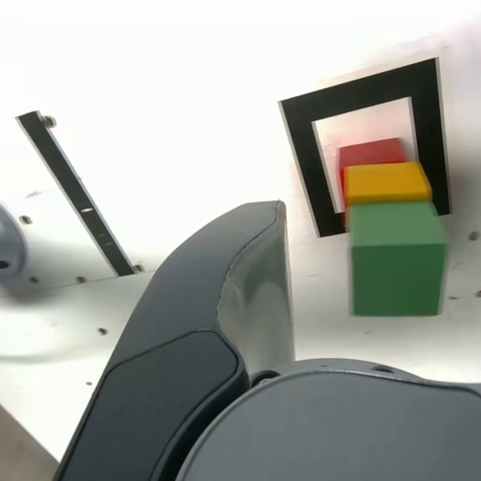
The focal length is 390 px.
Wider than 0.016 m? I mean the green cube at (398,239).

Yes

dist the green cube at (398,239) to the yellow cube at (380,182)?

0.050 m

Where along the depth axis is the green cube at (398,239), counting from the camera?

0.164 m

